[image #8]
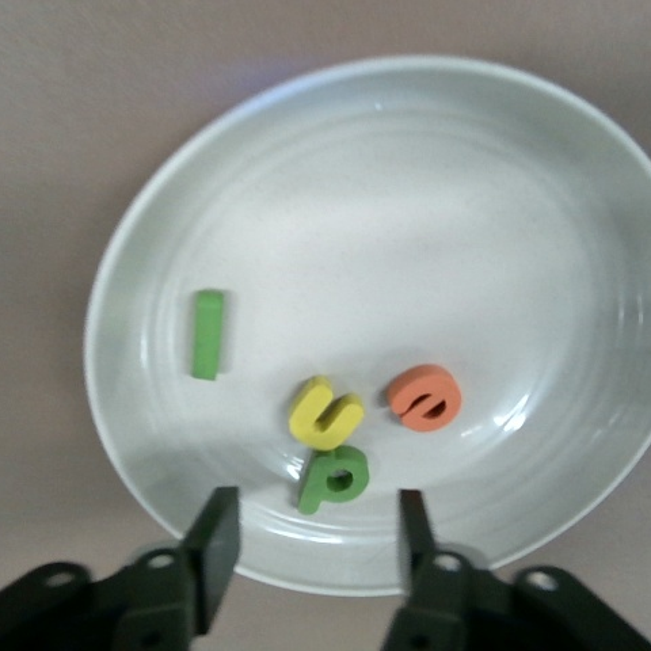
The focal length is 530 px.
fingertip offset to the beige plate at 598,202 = Right: 88 millimeters, up: 98 millimeters, forward: 12 millimeters
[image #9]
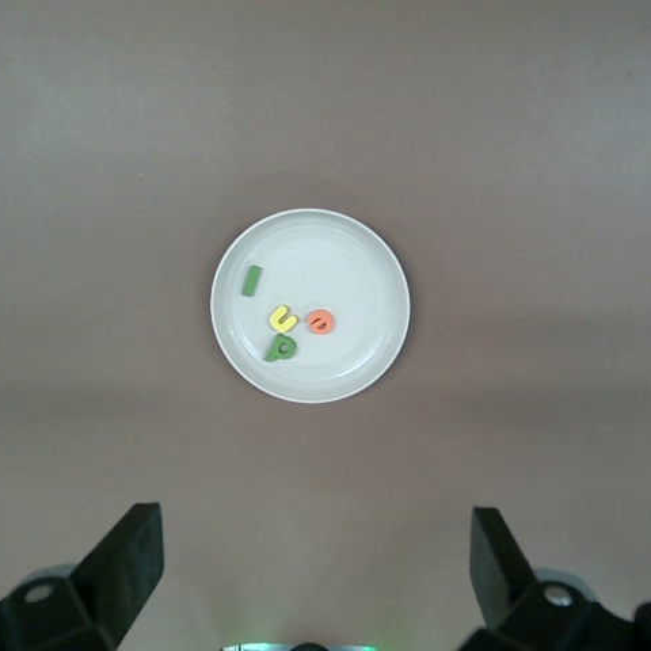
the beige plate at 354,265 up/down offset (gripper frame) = Up: 80 millimeters
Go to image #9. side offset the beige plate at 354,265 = Right: 13 millimeters
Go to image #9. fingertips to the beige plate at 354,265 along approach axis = 381 millimeters
